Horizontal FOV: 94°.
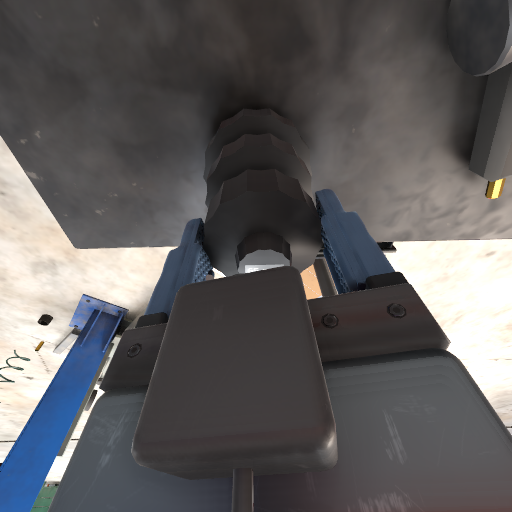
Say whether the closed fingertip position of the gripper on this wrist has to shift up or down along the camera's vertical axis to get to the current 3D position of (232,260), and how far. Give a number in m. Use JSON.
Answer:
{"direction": "down", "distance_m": 0.025}

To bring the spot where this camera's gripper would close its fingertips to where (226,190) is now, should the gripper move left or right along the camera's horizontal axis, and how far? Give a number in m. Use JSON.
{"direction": "left", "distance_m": 0.020}

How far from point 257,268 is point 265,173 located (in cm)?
5.4

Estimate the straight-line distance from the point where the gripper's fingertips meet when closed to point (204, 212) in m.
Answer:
0.133

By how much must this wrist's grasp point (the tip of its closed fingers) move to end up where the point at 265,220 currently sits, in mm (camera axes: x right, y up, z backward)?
(1, -4, 35)

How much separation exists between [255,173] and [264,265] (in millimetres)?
53

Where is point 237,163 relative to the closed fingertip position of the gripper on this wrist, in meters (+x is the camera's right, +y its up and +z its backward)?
(-0.016, 0.040, -0.001)

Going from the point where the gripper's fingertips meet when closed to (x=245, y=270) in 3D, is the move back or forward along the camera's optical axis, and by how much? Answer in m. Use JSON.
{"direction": "back", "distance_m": 0.033}

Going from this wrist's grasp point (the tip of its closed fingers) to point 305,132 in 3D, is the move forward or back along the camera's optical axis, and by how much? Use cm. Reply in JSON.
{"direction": "forward", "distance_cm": 6.2}

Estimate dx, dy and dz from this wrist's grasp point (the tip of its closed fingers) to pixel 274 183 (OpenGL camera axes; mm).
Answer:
(6, 16, 34)

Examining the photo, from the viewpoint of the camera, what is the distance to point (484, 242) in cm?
145.4

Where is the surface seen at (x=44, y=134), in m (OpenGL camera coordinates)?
(-0.191, 0.110, -0.215)

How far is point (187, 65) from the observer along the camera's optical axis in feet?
0.607

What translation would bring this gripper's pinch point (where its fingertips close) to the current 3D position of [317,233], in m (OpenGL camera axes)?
(0.031, -0.009, 0.024)

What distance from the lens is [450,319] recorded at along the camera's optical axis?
1.995m

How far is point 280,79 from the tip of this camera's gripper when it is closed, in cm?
12.7

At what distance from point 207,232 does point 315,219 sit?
0.194 ft

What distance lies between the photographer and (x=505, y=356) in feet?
8.075

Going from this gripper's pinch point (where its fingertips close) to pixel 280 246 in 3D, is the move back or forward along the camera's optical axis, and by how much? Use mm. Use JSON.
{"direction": "back", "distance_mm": 37}

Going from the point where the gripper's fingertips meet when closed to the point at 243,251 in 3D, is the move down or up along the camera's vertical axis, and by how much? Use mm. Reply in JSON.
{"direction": "down", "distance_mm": 20}
